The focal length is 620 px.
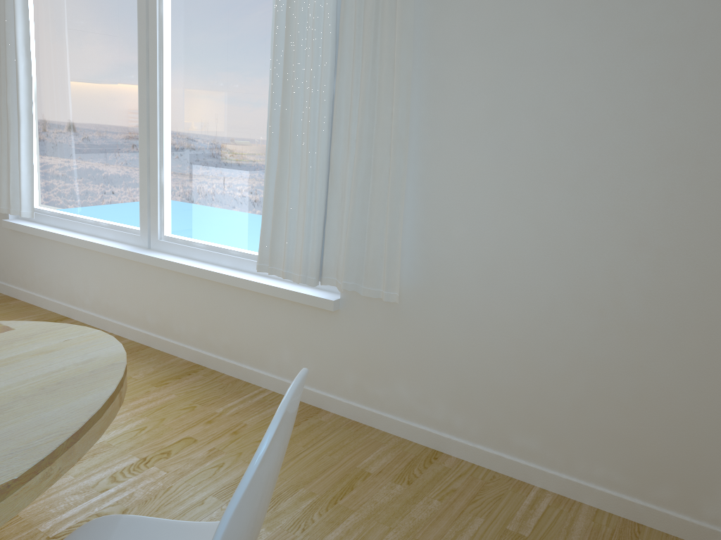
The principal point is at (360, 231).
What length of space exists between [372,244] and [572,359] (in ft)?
2.87

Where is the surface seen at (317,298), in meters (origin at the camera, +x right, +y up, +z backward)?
(-0.19, -0.30, -2.77)

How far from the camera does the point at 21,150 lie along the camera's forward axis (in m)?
3.87

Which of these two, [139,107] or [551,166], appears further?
[139,107]

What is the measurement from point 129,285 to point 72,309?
1.98 ft

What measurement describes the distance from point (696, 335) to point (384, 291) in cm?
112

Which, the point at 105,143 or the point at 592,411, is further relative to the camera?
the point at 105,143

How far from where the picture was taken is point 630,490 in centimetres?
218

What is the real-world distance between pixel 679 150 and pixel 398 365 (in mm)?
1362

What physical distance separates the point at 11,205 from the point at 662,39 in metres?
3.75

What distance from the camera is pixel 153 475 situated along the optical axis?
90.5 inches

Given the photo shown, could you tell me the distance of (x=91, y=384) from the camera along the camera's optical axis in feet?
4.51

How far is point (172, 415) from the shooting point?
9.03ft

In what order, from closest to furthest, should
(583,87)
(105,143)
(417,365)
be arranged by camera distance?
(583,87), (417,365), (105,143)

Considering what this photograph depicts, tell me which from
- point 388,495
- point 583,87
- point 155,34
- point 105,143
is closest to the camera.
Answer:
point 583,87

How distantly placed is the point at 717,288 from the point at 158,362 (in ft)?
8.65

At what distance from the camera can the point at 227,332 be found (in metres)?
3.19

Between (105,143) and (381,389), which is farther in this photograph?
(105,143)

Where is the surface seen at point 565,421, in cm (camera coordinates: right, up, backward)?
(75, -70, -228)

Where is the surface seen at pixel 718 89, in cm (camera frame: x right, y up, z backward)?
(109, 43, -189)

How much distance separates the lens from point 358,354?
2.75 meters

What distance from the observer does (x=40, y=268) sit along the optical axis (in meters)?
4.07

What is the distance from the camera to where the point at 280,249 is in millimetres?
2773
